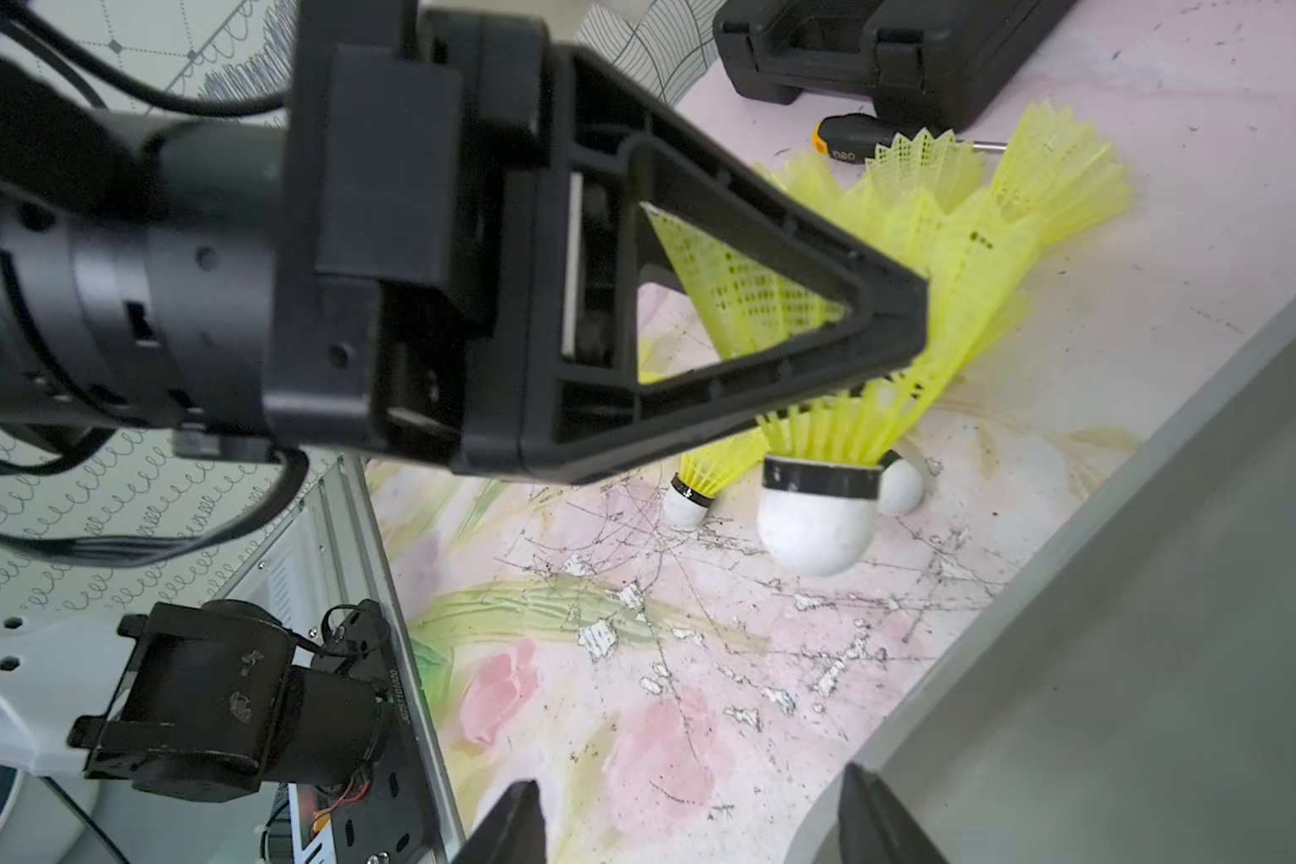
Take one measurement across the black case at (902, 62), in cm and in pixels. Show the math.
Actual span: about 22.2 cm
Endpoints: (723, 62), (1022, 62)
Apparent span = 1022 - 723 = 299 px
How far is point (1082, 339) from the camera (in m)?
0.266
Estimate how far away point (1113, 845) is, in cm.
19.0
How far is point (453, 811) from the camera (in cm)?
33.4
